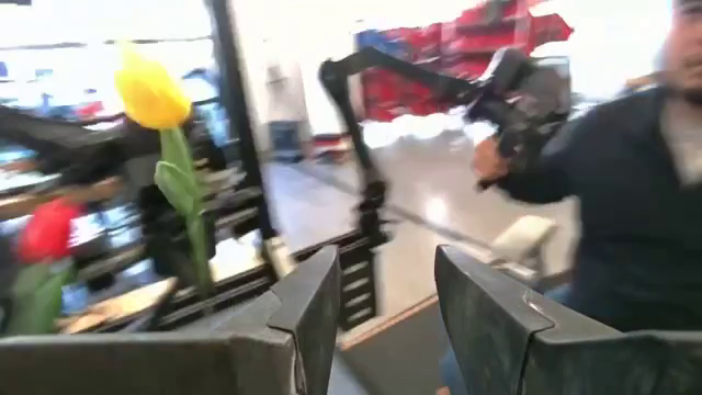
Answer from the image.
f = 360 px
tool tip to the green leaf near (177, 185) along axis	22.0 centimeters.
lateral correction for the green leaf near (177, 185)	Left.
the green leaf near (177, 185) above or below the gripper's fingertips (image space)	Above.
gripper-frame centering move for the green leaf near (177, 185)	17.8 centimeters to the left / 4.5 centimeters down.
